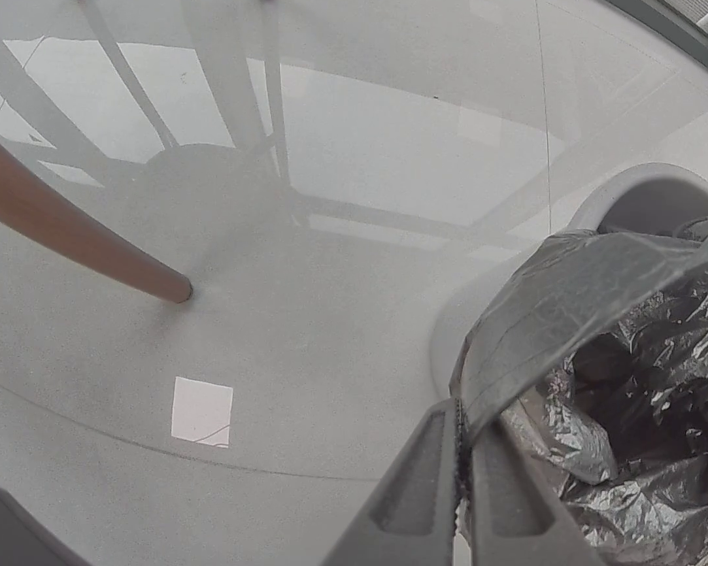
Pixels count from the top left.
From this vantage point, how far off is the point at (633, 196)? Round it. 5 inches.
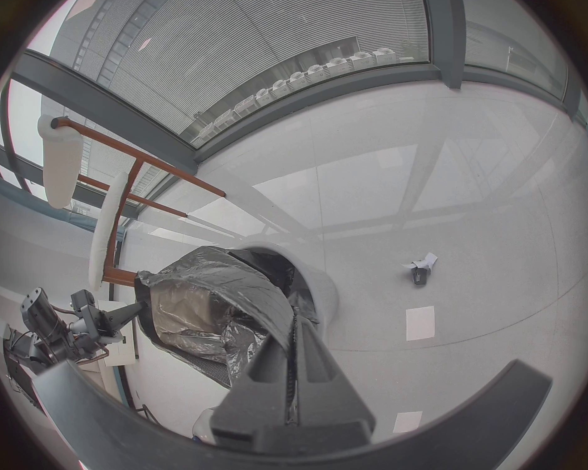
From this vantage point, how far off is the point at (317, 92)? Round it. 21 inches.
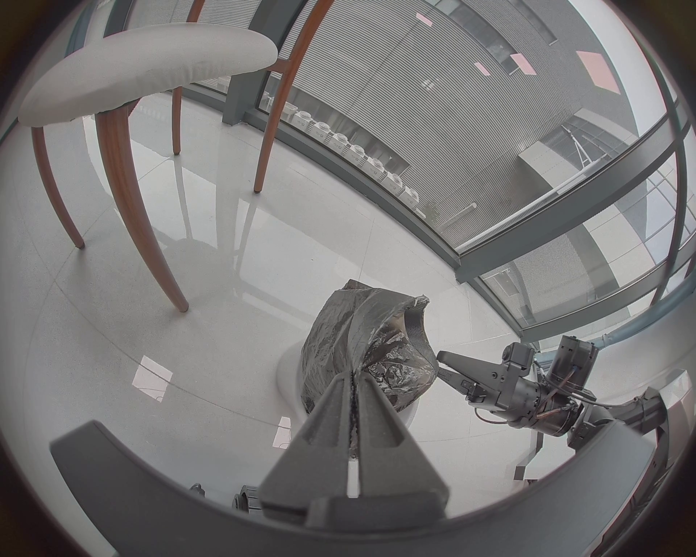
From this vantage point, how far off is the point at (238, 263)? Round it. 16 inches.
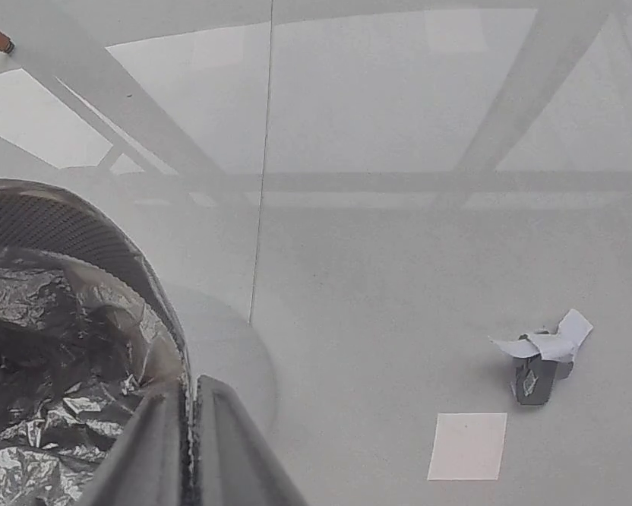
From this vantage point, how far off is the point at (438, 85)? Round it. 13 inches.
